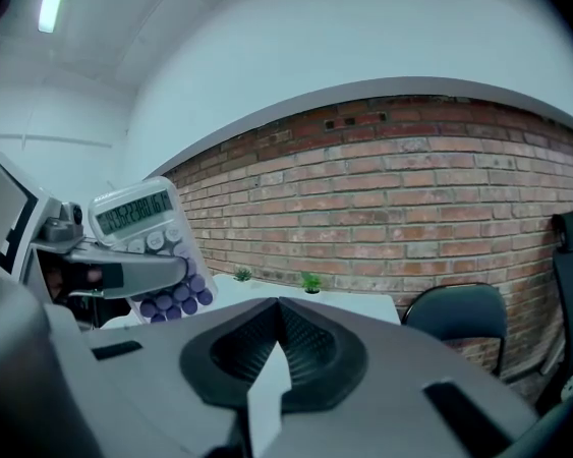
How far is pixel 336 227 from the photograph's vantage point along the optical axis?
523mm

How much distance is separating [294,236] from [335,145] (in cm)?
37.0

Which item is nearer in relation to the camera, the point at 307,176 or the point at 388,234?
the point at 388,234

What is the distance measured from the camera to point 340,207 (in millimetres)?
509

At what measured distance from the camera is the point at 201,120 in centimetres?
56.4

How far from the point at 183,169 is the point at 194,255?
1033 mm

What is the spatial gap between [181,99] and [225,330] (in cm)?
116.7

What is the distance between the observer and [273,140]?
0.584 metres

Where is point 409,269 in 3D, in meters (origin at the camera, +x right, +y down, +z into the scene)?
(0.407, 0.136, 0.430)

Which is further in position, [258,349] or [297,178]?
[297,178]

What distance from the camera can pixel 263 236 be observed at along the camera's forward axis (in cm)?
64.8

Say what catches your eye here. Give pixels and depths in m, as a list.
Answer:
- calculator (147, 251): 0.105 m

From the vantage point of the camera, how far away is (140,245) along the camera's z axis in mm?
102

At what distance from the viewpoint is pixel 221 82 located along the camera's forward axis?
1.623 ft

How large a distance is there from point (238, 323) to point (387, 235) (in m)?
0.521

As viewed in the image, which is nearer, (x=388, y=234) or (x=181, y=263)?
(x=181, y=263)

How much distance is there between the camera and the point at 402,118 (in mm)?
381

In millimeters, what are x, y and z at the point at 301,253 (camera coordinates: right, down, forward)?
(59, 96, 583)
